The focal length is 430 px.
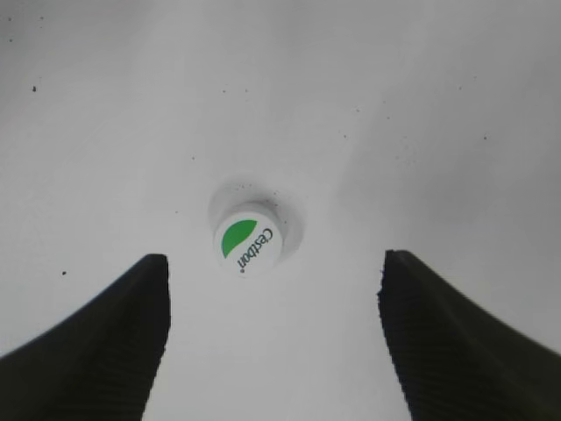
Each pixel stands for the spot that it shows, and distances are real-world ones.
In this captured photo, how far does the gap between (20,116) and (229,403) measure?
0.544 feet

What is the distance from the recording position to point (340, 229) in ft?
0.651

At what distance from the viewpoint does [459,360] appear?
0.076m

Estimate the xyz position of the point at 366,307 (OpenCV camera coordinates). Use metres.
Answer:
(0.041, 0.054, 0.208)

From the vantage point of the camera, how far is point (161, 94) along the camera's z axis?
0.596 ft

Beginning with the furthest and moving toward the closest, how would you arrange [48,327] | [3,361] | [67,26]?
[48,327] > [67,26] > [3,361]

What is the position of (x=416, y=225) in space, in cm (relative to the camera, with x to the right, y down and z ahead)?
(6.2, 1.4, 19.9)

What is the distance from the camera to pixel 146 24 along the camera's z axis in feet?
0.574

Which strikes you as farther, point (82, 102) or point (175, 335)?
point (175, 335)

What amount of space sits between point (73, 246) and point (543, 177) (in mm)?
215

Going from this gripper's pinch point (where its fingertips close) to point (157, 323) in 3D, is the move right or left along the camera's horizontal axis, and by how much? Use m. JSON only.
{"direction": "left", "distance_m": 0.030}

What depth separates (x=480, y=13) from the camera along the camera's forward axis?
178 mm

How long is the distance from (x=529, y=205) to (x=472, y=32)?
0.082 meters

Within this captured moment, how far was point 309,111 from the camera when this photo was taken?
0.185 meters

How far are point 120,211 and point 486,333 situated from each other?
0.160m

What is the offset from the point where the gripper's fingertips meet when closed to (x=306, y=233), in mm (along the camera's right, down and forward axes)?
(12, -7, 77)

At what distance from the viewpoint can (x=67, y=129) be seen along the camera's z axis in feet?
0.604

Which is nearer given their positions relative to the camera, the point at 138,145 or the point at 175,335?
the point at 138,145

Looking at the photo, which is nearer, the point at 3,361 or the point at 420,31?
the point at 3,361

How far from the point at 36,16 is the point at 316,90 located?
0.116 metres

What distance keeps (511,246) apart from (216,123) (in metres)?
0.147

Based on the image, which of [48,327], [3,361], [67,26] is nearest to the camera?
[3,361]

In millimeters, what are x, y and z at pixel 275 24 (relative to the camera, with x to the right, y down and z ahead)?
(-3, -69, 176)

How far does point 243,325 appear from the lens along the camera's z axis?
20.9cm

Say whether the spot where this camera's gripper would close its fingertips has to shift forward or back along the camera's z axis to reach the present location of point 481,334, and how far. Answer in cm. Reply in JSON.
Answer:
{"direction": "back", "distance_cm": 4.3}

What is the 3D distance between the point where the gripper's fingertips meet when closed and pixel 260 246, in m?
0.067

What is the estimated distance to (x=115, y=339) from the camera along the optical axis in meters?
0.084
